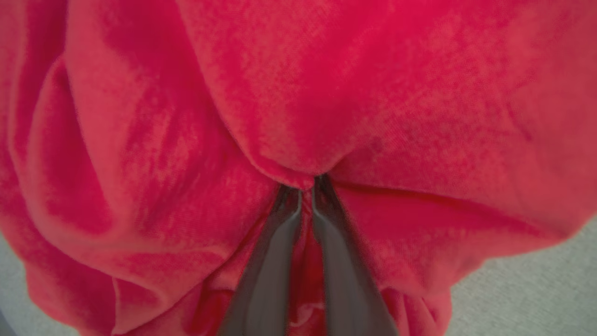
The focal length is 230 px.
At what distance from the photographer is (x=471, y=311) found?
9.5cm

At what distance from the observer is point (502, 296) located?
0.306 ft

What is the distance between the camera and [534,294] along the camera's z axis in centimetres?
9.2

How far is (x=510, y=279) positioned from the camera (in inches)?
3.61

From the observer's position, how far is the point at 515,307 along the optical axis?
94 mm

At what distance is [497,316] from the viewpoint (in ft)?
0.311

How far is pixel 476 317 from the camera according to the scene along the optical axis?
0.095 metres

